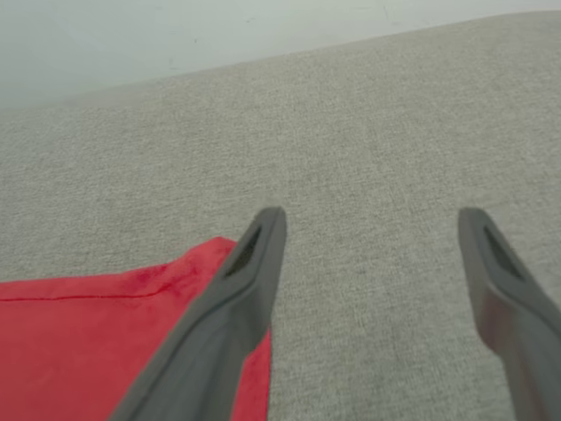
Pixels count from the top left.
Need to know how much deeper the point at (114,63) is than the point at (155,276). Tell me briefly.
35.4 cm more distance.
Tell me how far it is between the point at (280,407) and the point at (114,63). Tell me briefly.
Estimated: 51.2 cm.
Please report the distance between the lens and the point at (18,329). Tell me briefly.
Somewhere near 21.0 cm.
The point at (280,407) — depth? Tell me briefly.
Depth: 15.9 cm.
